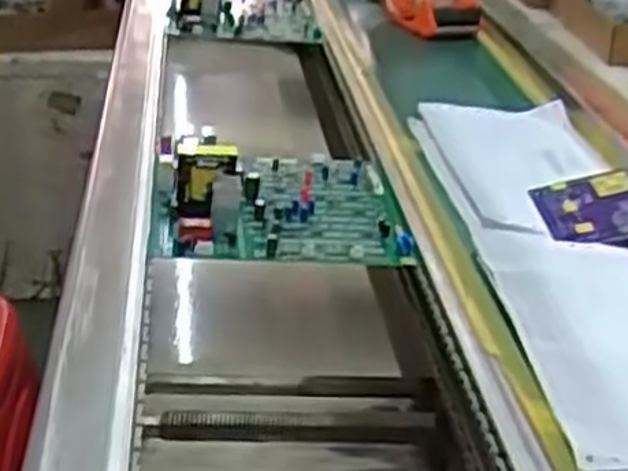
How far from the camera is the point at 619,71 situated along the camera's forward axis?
1.017 metres

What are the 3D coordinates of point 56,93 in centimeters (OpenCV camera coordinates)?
(-48.9, -26.9, 188.4)

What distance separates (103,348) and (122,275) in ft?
0.241

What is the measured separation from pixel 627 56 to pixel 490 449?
2.087ft

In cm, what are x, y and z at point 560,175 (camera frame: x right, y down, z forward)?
(19.6, -4.7, 79.9)

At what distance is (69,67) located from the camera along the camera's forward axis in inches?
72.18

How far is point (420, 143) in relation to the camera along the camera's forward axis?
34.15 inches

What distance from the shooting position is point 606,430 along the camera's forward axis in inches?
19.51

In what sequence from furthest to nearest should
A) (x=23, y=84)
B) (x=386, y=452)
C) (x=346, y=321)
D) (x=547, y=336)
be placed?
(x=23, y=84), (x=346, y=321), (x=386, y=452), (x=547, y=336)

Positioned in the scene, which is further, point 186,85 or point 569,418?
point 186,85

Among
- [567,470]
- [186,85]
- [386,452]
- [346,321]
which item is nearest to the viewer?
[567,470]

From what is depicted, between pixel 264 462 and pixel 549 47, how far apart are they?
2.318ft

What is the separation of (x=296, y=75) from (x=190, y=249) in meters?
0.766

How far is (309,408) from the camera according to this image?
2.144ft

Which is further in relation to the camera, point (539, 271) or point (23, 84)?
point (23, 84)

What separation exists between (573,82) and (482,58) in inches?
8.04

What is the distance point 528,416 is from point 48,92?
1550 mm

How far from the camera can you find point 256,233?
702 mm

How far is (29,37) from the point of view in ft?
6.525

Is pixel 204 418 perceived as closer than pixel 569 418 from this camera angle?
No

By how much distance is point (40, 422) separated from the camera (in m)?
0.476

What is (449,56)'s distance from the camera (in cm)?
124.0

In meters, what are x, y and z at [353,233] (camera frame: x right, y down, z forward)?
(0.029, -0.001, 0.724)
